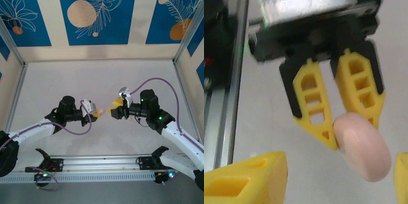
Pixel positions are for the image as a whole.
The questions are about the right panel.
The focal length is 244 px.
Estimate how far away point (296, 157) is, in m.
0.327
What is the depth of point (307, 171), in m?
0.313
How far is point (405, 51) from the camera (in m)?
0.431
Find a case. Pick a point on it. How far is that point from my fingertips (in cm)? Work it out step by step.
Where the fingertips would meet: at (340, 163), depth ≈ 9.4 cm
Case: at (361, 146), depth ≈ 14.3 cm
Ahead = object depth - fingertip depth = 14.3 - 9.4 = 4.9 cm
Right of the fingertips ≈ 1.3 cm
Down from the fingertips ≈ 0.8 cm
Total distance = √(ahead² + right² + down²) = √(4.9² + 1.3² + 0.8²) = 5.1 cm
